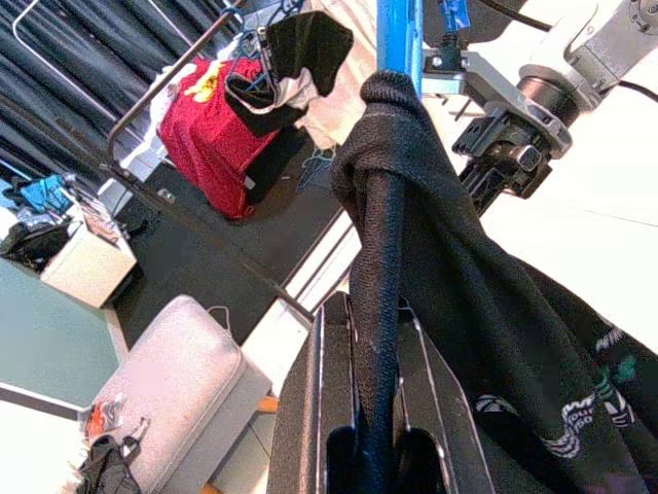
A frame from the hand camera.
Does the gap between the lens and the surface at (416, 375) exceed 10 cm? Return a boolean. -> False
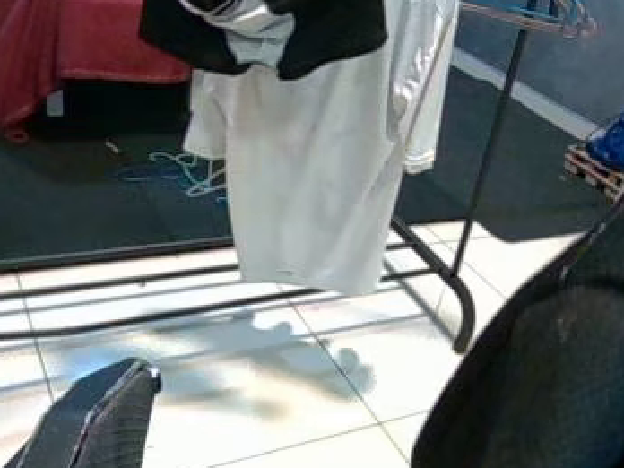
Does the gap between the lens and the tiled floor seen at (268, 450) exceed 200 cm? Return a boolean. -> False
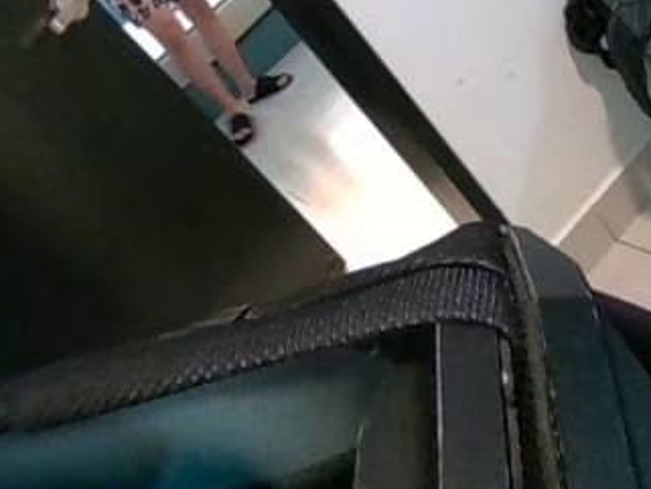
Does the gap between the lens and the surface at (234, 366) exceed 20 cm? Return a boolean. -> False
